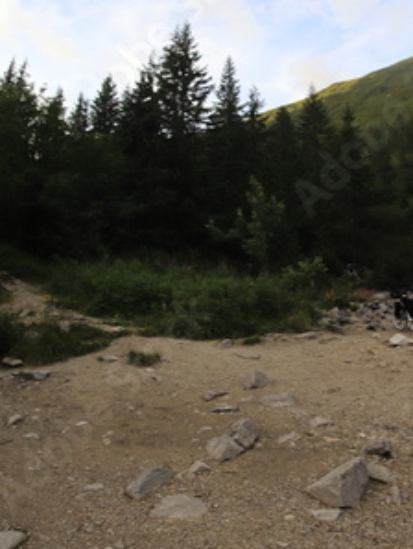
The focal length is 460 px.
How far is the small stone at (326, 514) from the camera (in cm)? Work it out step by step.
Opposite edges: (311, 515), (340, 515)
Actual size ≈ 25.5 cm
Apparent size = 340 − 311 = 29 px
Depth = focal length × actual size / apparent size = 460 × 25.5 / 29 = 404.5 cm
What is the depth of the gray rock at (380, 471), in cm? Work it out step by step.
Opposite edges: (366, 469), (394, 478)
Actual size ≈ 29.4 cm
Apparent size = √((394 − 366)² + (478 − 469)²) = 29 px
Depth = focal length × actual size / apparent size = 460 × 29.4 / 29 = 466.3 cm
